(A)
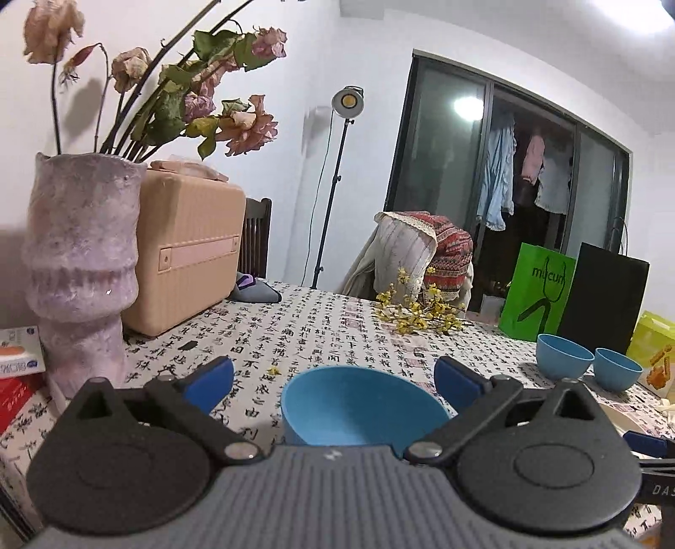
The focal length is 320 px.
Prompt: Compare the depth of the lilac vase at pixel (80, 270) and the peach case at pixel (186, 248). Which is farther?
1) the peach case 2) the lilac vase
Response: 1

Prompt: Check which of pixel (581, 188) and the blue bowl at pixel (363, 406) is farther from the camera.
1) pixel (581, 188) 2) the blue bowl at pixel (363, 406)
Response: 1

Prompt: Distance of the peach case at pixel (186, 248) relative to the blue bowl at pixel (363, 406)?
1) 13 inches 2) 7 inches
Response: 1

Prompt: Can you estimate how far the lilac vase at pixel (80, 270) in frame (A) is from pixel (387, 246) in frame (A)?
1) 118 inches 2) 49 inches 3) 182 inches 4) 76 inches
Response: 2

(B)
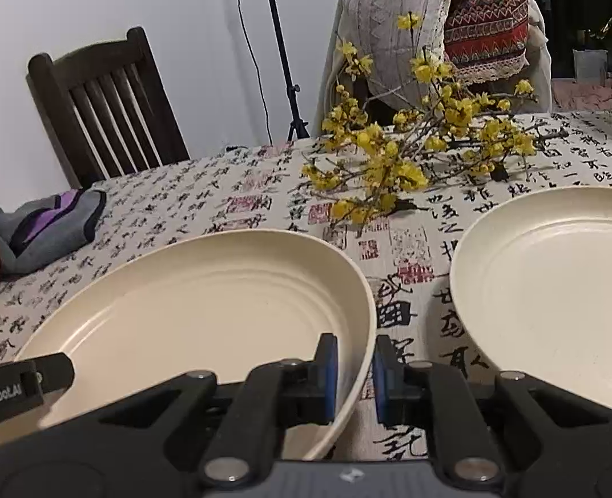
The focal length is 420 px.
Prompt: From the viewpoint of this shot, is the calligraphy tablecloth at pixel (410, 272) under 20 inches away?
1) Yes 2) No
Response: 1

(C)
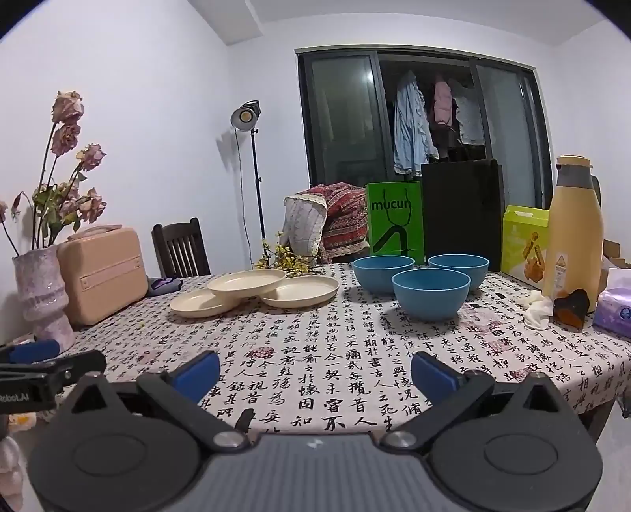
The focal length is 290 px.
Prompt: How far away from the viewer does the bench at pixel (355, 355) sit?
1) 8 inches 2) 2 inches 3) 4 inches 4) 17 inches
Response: 4

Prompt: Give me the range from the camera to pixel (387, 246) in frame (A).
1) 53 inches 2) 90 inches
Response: 1

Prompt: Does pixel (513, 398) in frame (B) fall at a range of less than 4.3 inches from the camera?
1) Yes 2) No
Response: 1

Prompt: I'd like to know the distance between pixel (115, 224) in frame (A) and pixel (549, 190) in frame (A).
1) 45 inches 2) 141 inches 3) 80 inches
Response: 2

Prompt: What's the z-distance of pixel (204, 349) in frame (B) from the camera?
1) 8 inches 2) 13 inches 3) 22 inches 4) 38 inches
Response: 1

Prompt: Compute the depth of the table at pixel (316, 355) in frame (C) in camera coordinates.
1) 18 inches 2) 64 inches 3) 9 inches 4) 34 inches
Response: 1

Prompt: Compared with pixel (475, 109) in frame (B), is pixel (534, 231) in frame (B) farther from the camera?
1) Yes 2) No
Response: 2

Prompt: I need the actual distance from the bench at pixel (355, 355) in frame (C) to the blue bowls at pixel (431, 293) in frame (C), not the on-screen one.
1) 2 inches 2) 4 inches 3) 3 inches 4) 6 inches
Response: 4

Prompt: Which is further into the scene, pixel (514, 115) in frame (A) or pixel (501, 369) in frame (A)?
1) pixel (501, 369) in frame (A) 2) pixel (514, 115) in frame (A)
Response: 2

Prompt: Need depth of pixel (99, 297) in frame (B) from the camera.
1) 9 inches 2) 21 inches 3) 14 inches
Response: 1

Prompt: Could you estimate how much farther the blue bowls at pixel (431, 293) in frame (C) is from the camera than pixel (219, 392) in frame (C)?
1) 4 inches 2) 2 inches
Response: 1

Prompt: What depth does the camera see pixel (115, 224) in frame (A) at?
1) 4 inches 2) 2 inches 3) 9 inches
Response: 3

